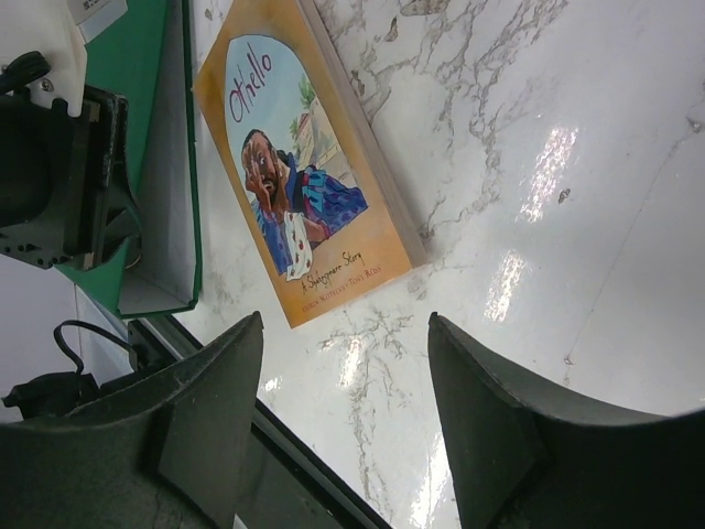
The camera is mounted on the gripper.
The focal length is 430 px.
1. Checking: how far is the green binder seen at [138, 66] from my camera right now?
~320 mm.
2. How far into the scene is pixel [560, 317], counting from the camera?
~182 mm.
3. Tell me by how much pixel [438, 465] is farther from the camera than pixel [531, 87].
~74 mm.
